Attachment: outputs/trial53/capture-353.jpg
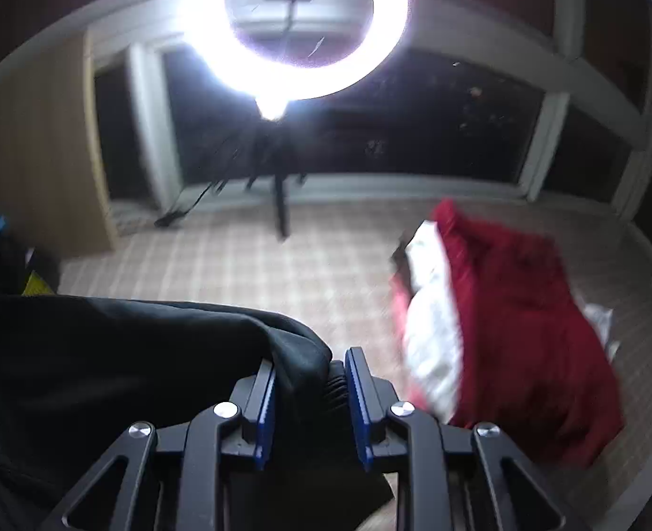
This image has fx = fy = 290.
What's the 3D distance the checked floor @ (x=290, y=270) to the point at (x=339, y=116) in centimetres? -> 30.1 cm
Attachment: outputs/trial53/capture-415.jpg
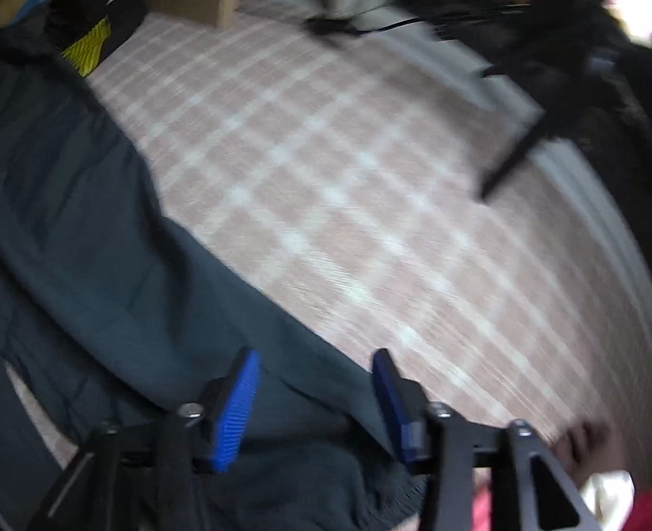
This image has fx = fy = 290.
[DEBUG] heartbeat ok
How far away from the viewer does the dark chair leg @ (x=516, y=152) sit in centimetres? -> 18.8 cm
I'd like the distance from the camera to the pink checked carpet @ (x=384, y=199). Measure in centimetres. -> 18.4 cm
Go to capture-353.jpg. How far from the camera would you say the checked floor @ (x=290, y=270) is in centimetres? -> 40.0 cm
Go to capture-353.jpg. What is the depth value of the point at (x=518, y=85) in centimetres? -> 43.9 cm
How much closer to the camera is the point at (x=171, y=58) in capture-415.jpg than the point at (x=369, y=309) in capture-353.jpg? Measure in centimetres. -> 16.1 cm
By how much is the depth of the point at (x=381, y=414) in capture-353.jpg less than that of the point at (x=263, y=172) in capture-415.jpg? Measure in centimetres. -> 9.7 cm
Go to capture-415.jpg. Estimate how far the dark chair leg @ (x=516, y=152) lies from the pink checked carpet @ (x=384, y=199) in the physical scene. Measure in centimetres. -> 12.9 cm
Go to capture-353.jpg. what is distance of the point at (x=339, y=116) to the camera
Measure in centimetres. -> 48.2 cm
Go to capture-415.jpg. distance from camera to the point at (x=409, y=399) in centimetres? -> 7.9 cm
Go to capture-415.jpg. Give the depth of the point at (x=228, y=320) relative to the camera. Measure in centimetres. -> 13.2 cm
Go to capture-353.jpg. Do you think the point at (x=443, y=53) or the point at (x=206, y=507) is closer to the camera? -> the point at (x=206, y=507)
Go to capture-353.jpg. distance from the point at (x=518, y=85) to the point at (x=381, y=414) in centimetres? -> 69.9 cm
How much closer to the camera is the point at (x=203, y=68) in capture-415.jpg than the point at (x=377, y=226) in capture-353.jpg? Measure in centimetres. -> 29.5 cm
